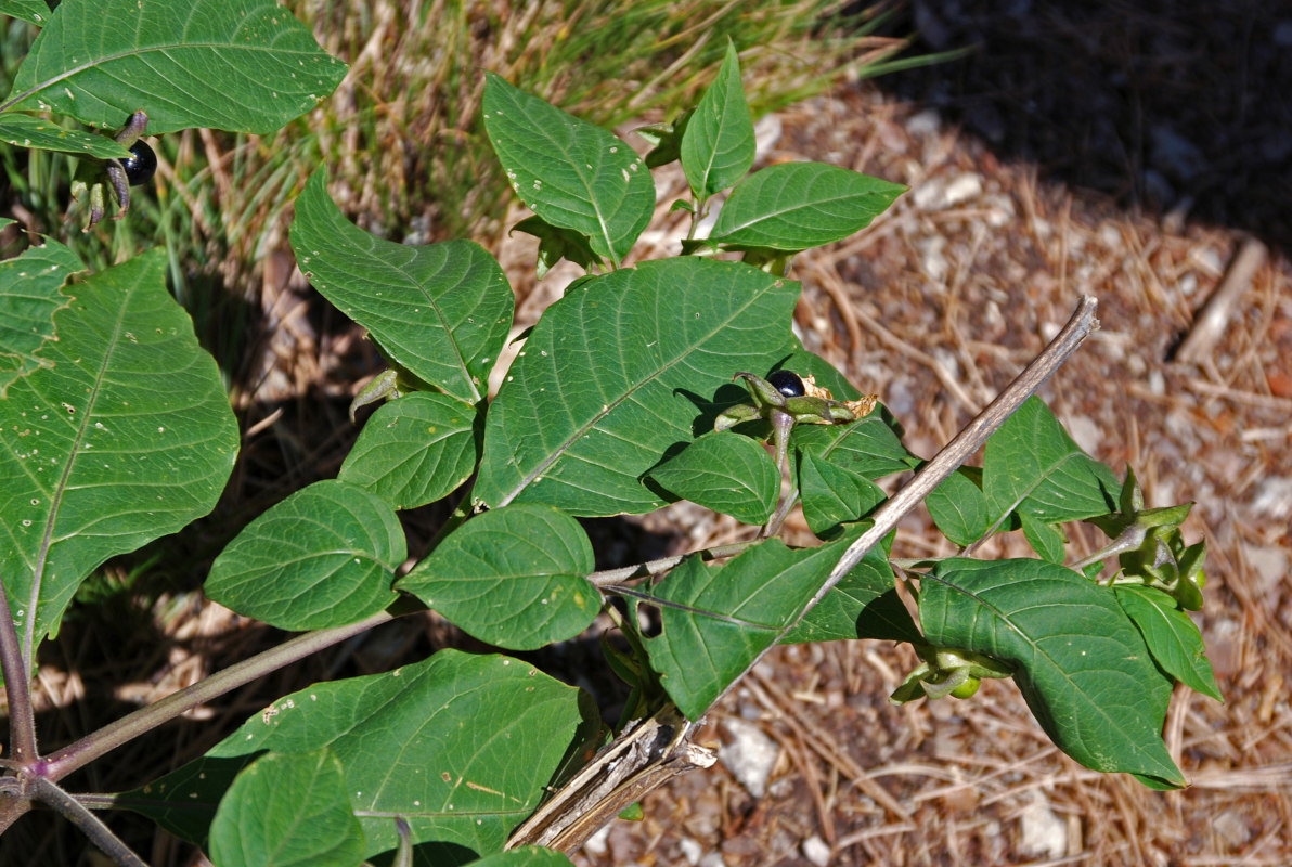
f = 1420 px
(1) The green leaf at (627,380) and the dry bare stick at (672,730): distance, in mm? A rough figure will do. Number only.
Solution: 129
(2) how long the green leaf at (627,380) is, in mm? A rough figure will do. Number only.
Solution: 135
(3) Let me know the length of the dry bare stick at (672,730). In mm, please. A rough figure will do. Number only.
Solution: 278
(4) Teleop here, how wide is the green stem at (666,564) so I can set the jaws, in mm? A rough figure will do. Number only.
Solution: 5
